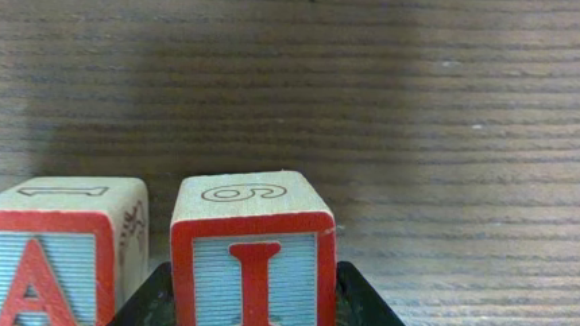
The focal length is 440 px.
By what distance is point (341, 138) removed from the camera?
0.111 metres

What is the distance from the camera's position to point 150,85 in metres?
0.104

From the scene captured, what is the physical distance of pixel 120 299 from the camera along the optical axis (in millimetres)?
84

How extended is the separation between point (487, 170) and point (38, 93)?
0.375 ft

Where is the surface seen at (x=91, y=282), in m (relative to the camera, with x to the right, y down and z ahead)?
(-0.037, 0.022, 0.080)

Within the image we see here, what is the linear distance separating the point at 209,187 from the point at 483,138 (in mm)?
70

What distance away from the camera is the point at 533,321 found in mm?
127

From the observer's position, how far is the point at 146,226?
0.107m

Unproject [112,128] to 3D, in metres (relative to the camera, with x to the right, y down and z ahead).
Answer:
(-0.044, -0.008, 0.104)

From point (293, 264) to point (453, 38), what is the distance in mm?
70

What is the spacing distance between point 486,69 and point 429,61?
0.015 meters

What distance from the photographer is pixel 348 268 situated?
0.297 ft

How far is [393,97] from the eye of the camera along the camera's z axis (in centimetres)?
11.1

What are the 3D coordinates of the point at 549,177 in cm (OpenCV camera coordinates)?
(6.6, 0.3, 12.0)

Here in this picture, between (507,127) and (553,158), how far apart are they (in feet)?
0.049

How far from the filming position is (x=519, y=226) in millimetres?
121

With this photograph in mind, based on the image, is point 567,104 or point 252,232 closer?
point 252,232

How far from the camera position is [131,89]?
0.103m

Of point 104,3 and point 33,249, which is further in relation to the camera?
point 104,3

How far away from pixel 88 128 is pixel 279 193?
0.051m

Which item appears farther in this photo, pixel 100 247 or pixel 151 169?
pixel 151 169
